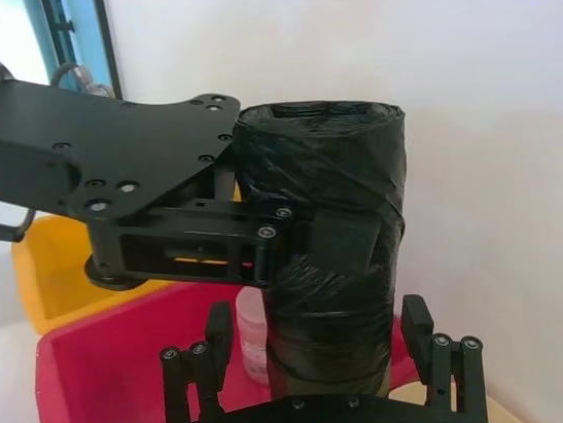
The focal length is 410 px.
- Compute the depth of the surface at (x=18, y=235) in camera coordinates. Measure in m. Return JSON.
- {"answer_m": 0.18}
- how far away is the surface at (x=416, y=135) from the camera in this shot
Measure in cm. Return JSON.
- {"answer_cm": 26}
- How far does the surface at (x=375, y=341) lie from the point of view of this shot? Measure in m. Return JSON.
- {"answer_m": 0.14}
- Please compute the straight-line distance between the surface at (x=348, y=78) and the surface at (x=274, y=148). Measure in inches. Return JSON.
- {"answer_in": 9}
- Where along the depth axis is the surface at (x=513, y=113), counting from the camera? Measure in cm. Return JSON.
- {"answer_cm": 20}
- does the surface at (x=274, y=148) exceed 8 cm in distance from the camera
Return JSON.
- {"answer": true}
